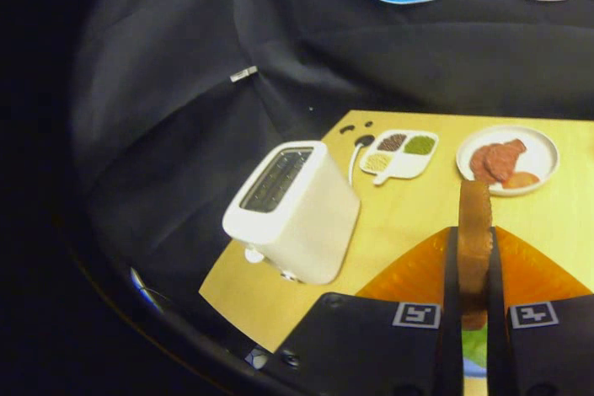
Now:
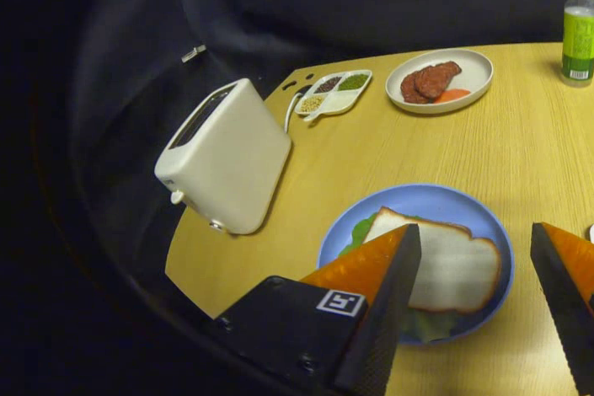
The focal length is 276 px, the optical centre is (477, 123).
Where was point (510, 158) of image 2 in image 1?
[569, 244]
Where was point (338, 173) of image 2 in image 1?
[411, 243]
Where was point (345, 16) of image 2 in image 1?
[411, 68]
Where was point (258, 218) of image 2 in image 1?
[332, 273]
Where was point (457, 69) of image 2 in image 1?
[523, 148]
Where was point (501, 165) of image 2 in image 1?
[562, 250]
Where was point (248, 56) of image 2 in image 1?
[302, 86]
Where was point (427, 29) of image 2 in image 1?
[492, 93]
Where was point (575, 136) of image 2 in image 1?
out of view
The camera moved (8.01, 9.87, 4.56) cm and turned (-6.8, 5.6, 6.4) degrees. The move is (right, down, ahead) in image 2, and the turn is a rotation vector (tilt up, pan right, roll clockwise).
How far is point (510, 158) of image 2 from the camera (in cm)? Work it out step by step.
Same point in image 1: (569, 244)
Lens distortion: too large to triangulate
Depth ~ 36.0 cm
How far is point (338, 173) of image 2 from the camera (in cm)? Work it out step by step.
Same point in image 1: (411, 243)
Lens distortion: too large to triangulate
Depth ~ 35.8 cm
